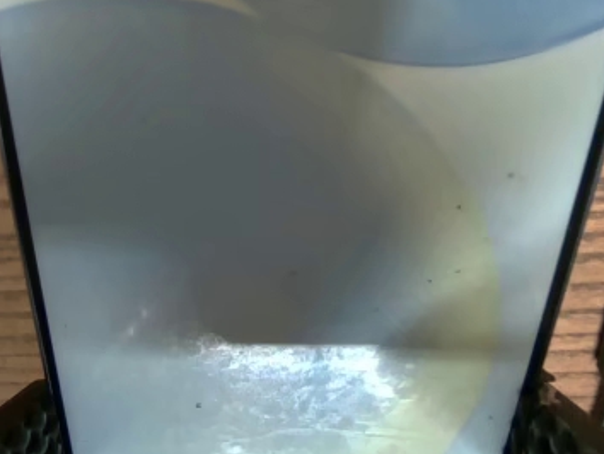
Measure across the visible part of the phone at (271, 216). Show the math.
Physical size ≈ 7.3 cm
Endpoints: (16, 216), (584, 216)
Size in pixels = 584 − 16 = 568 px
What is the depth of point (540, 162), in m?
0.07
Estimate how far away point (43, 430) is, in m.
0.09
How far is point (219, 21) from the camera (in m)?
0.06
